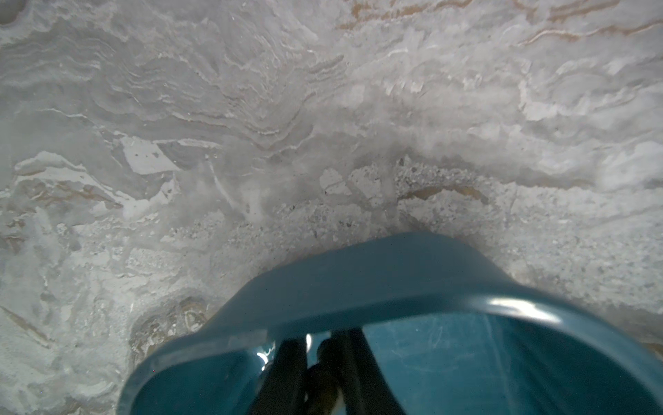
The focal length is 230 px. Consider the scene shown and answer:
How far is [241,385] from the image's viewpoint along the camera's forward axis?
0.131 meters

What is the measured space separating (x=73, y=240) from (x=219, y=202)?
116 mm

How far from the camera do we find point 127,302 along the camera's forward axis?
0.158m

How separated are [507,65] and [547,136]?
0.105 ft

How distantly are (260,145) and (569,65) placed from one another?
0.133 meters

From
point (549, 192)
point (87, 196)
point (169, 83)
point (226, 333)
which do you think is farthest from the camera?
point (87, 196)

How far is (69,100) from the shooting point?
0.134 metres

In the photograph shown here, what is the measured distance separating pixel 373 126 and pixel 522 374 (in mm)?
128

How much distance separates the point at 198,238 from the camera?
0.137m

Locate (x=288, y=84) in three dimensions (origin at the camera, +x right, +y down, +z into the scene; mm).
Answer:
(-18, -50, 110)

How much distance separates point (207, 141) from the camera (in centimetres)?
12.3

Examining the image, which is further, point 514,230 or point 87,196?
point 87,196

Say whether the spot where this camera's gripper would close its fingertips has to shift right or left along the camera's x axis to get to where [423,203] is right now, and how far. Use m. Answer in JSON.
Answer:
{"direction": "right", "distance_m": 0.046}

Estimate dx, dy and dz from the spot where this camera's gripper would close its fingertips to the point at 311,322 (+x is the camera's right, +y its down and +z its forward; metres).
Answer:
(-0.004, -0.023, -0.040)

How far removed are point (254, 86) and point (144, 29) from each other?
0.064m

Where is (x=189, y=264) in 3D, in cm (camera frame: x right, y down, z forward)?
(-8.5, 3.9, 14.2)

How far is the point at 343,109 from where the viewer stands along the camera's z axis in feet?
0.355

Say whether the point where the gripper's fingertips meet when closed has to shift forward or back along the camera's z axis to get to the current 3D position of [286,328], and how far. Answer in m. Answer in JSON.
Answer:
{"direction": "back", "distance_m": 0.039}

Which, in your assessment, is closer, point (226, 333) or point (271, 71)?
point (226, 333)

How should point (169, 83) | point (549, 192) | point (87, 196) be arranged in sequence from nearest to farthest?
point (549, 192)
point (169, 83)
point (87, 196)

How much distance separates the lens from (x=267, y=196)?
0.407ft

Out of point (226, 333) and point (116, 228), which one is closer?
point (226, 333)

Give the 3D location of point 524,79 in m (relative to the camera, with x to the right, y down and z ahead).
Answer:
(0.079, -0.044, 0.093)

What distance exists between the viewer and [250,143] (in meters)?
0.119

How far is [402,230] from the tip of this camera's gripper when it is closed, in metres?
0.055

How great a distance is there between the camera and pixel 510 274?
11.0 cm
